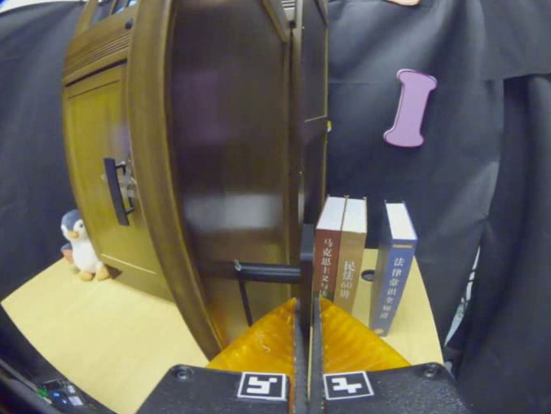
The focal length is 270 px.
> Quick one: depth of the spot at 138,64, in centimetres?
Estimated at 7.3 cm.
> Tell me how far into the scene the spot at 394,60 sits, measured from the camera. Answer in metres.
It's roughly 0.647 m from the lens.
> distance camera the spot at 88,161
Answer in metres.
I'd estimate 0.451 m.
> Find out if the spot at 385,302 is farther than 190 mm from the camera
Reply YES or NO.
YES.
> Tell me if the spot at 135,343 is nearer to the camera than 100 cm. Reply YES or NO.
YES.
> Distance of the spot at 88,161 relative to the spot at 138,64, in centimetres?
Best guess: 52.5 cm.
